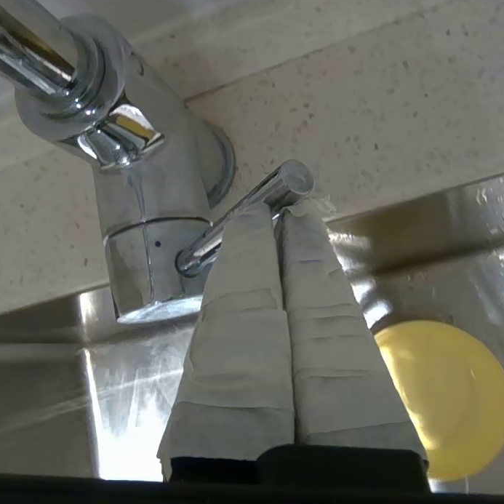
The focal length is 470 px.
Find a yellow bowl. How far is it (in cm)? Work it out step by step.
Position in the image: (446, 371)
Opposite edges: (426, 320), (484, 467)
Size in pixels = sqrt((484 - 426)**2 + (467 - 320)**2) = 158 px
Actual size ~ 11.4 cm
Depth = focal length * actual size / size in pixels = 470 * 11.4 / 158 = 33.9 cm
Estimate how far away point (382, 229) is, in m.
0.284
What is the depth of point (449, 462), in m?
0.358
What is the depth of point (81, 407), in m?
0.496
